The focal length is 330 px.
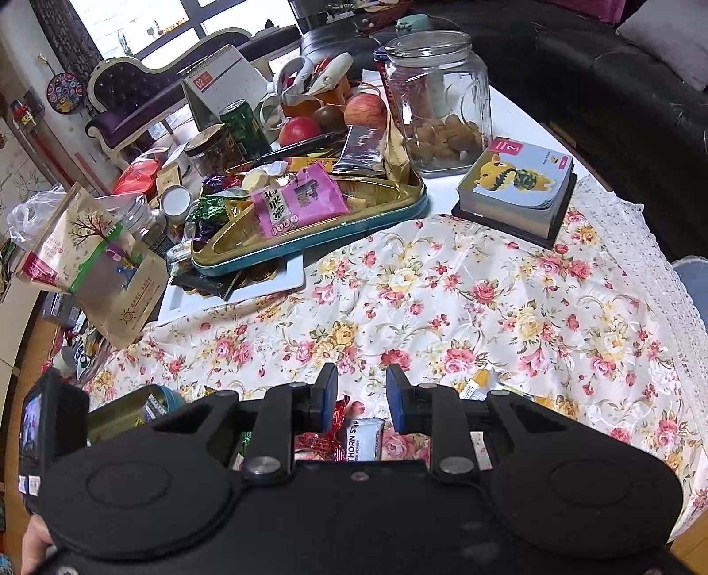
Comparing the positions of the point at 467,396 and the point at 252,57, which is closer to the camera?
the point at 467,396

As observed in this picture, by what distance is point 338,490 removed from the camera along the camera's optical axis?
51 millimetres

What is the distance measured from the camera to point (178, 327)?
0.366 m

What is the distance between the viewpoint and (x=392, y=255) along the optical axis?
35.6 cm

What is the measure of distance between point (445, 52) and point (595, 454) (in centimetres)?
39.5

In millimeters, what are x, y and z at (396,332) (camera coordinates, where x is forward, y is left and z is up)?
(307, -32, -40)

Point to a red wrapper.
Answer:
(328, 438)

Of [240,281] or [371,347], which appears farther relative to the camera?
[240,281]

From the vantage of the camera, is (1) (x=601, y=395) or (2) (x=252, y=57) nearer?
(1) (x=601, y=395)

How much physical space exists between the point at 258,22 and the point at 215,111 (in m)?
2.215

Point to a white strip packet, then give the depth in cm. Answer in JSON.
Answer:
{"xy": [363, 438], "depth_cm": 25.1}

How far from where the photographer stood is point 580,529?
33mm

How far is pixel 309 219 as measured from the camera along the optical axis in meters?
0.368

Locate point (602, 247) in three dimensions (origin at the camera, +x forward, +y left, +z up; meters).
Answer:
(0.293, -0.266, 0.048)

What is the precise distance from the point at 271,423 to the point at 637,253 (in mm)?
388

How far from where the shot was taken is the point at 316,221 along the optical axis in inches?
14.51

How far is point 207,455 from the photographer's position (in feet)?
0.180

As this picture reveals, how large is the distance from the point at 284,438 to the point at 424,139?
1.351 feet

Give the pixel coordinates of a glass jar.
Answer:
[438, 97]

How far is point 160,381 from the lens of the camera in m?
0.358
